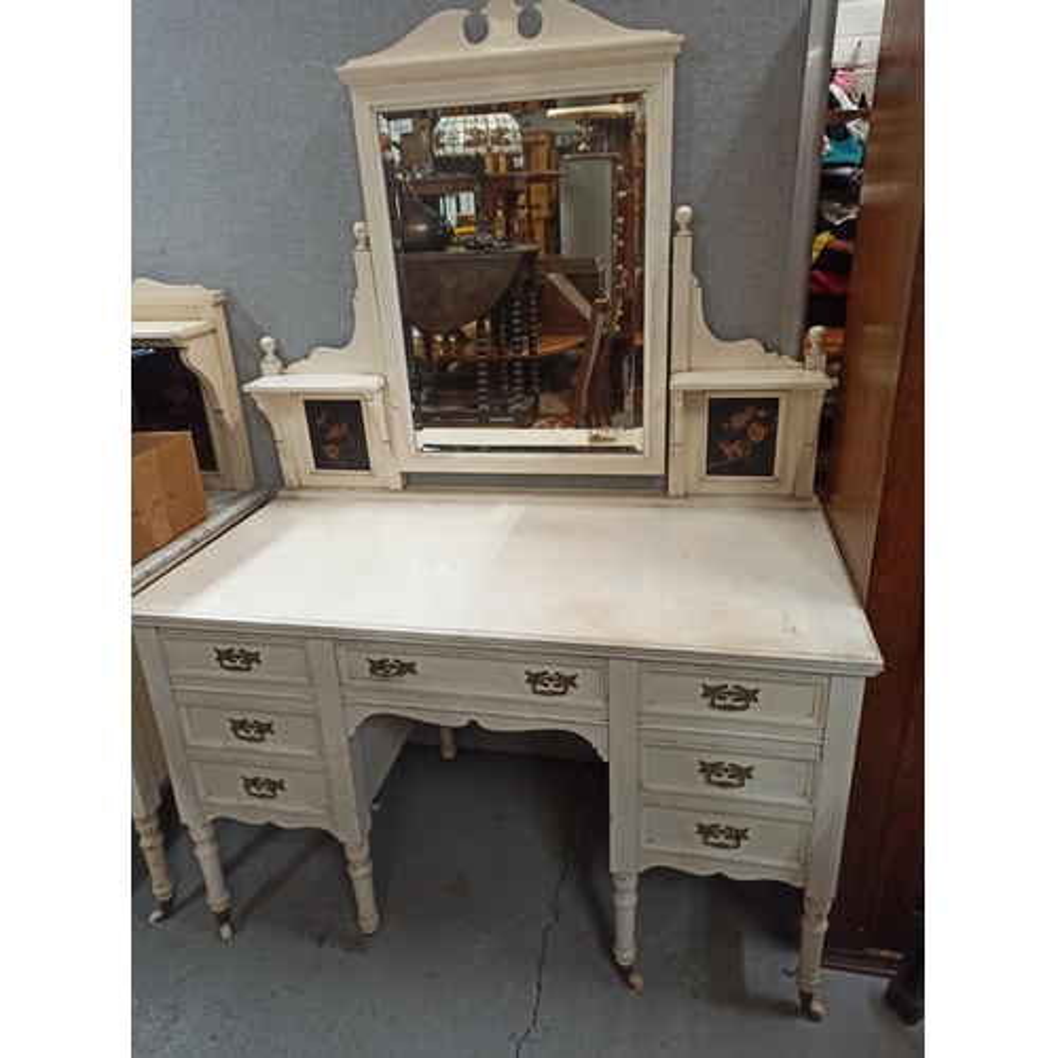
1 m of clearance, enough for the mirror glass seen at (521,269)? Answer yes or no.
Yes.
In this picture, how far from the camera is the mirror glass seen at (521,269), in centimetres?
177.4
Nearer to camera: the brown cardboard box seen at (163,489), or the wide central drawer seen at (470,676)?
wide central drawer
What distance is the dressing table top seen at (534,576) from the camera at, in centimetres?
164.5
